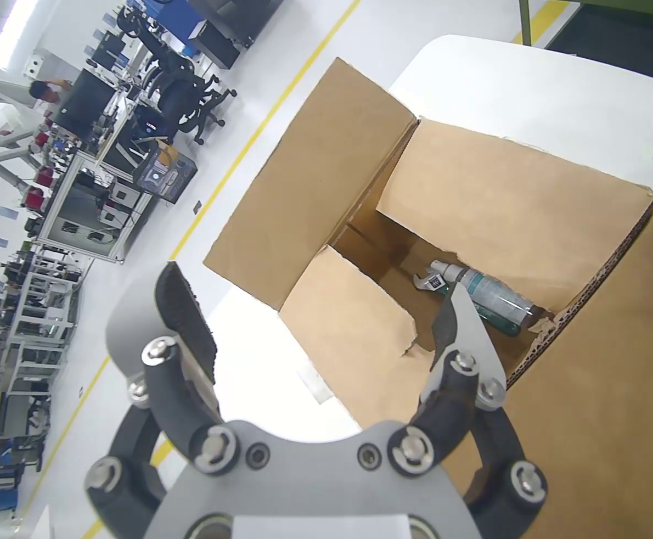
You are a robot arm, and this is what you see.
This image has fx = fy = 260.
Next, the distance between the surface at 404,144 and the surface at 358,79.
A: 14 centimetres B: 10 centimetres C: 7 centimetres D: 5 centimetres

B

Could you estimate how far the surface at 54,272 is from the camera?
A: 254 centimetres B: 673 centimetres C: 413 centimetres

C

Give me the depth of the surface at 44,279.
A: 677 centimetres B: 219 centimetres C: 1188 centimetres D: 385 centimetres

D

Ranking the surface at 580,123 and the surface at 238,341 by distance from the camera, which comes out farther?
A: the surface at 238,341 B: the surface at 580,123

A

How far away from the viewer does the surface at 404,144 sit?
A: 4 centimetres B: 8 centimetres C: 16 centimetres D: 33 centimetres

D

